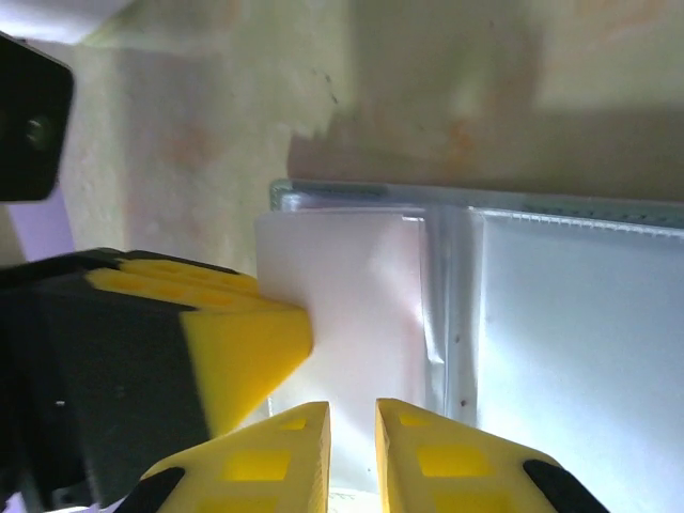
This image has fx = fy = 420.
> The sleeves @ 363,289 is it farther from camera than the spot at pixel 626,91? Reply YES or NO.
YES.
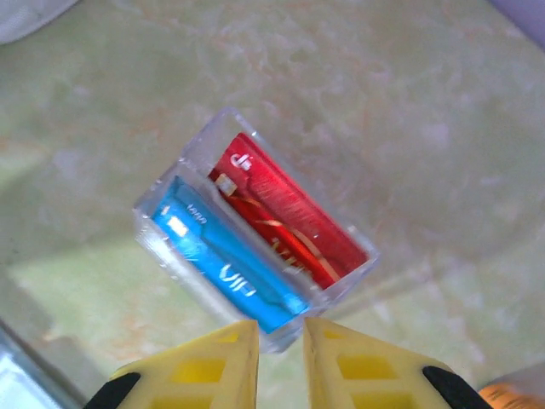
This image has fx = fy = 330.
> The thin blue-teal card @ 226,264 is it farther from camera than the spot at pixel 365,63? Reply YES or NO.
NO.
